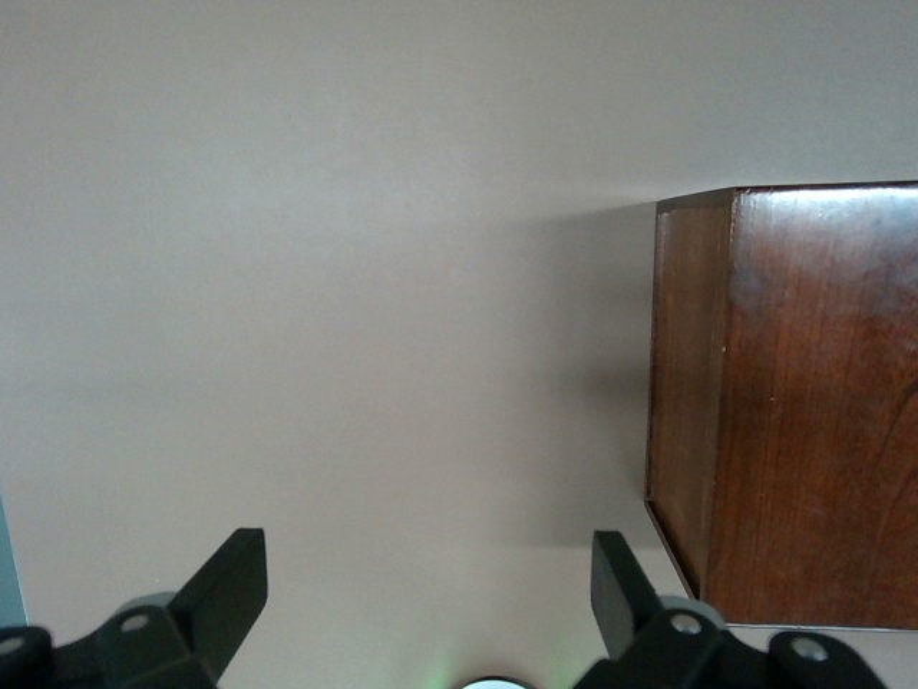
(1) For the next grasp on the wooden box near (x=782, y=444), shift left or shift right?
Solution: right
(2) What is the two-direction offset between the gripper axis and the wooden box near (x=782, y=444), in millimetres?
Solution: right: 247; down: 29
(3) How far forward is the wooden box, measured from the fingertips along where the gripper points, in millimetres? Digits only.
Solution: 245
